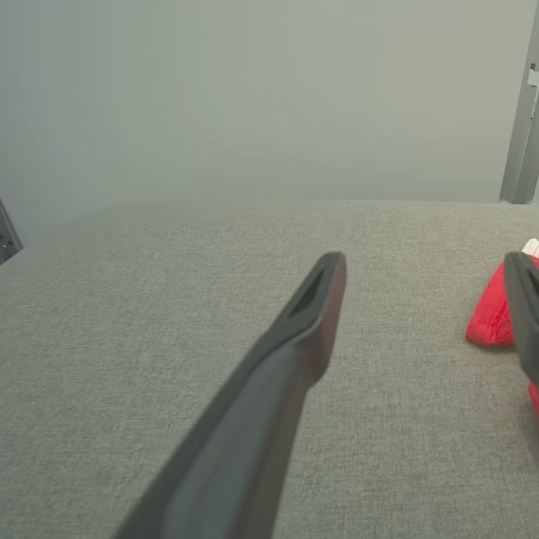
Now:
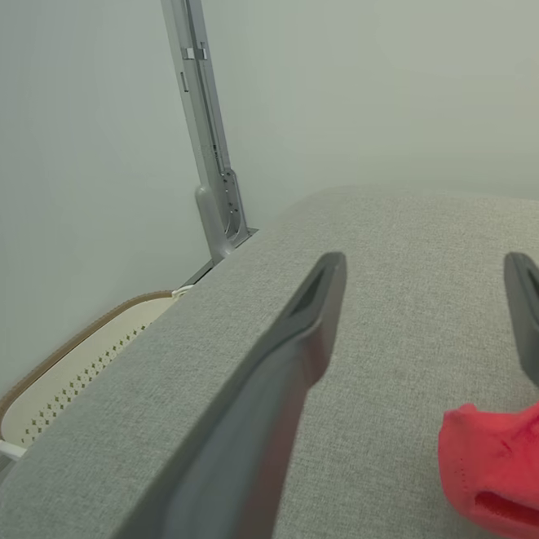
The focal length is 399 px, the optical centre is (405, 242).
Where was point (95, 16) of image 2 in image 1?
out of view
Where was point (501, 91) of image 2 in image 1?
[315, 81]
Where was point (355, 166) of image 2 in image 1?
[160, 175]
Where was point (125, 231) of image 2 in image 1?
out of view
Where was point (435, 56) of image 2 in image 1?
[233, 42]
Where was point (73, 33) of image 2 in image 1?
out of view
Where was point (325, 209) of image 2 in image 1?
[71, 242]
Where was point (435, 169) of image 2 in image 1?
[257, 170]
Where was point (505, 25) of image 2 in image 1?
[306, 7]
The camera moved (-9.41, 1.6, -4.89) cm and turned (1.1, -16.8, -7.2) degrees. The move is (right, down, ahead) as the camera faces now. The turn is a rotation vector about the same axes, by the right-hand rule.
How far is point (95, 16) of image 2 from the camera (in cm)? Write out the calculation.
Match in image 1: out of view, so can't triangulate
Estimated depth: about 53.2 cm
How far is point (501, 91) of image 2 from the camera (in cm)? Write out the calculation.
Match in image 1: (315, 81)
Lens distortion: small
Without the rotation = (315, 81) rotated by (-1.1, 16.8, 7.2) degrees = (453, 90)
Disparity in x = 453 - 501 = -48 px
Pixels from centre = 453 - 405 = 48 px
Depth = (focal length * move right - pixels from centre * move ahead) / disparity = (399 * (-9.41) - 48 * (-4.89)) / (-48) = (-3754.59 - (-234.72)) / (-48) = -3519.87 / (-48) = 73.3 cm
